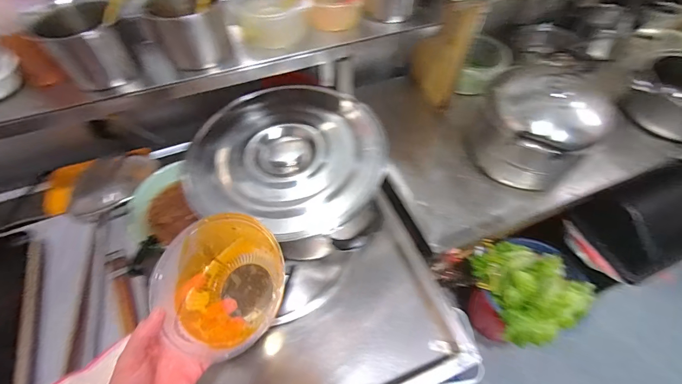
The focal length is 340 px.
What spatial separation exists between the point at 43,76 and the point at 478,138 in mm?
825

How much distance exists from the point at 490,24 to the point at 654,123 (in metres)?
0.501

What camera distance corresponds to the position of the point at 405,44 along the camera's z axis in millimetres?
964

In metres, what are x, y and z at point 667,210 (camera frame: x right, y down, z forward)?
(0.970, 0.056, 1.022)

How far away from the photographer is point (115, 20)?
1.737 feet

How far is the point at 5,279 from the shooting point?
1.912 feet

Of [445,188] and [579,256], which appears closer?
[445,188]

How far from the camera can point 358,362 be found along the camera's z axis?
0.587 meters

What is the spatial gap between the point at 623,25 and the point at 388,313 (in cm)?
107.4

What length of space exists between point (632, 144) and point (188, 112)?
117.4 centimetres

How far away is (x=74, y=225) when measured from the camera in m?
0.678

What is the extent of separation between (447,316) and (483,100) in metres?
0.451

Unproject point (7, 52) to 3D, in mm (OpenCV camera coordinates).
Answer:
(-503, -210, 520)

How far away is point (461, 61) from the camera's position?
0.759 m

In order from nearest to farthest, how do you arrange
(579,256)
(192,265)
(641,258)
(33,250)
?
(192,265) → (33,250) → (641,258) → (579,256)

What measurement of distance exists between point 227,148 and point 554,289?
3.248 feet

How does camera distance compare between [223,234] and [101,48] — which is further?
[101,48]

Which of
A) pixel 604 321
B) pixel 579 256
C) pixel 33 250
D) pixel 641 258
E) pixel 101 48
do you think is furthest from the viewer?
pixel 604 321

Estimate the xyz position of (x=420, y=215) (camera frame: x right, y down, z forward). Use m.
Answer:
(0.159, 0.046, 0.690)

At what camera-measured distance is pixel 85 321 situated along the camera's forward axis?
0.578 metres

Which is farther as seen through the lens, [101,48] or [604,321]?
[604,321]

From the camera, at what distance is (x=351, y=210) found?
567mm

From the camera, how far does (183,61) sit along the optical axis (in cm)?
61.1
